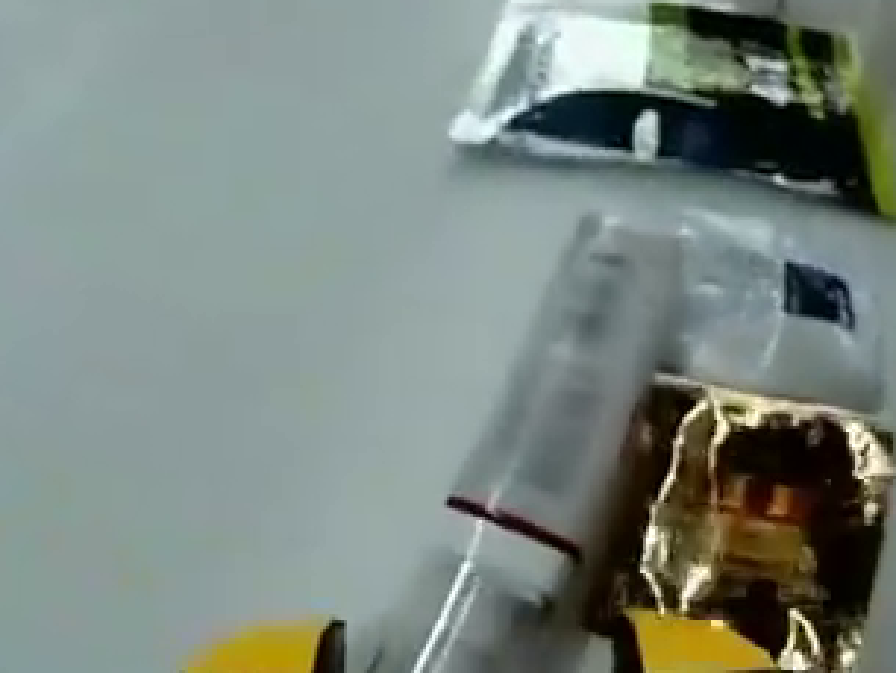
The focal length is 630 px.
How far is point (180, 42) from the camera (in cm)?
29.1
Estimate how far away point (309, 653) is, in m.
0.094
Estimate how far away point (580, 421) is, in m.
0.122
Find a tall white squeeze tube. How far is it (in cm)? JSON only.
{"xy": [521, 515], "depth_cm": 11.3}
